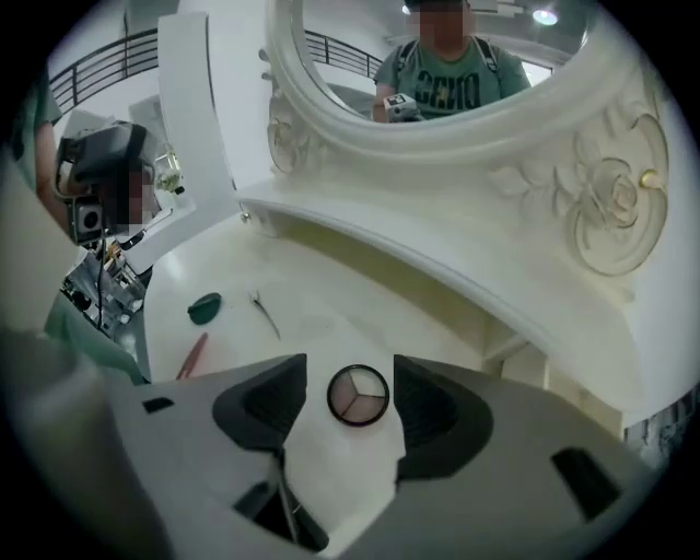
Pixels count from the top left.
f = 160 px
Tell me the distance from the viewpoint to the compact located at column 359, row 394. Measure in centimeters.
12.4 centimeters
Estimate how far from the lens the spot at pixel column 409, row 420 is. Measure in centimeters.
7.1 centimeters
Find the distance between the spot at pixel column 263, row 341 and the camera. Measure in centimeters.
16.5 centimeters
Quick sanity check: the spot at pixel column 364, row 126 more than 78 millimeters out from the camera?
yep
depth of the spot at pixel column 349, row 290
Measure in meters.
0.209 meters
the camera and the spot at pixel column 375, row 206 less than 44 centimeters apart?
yep
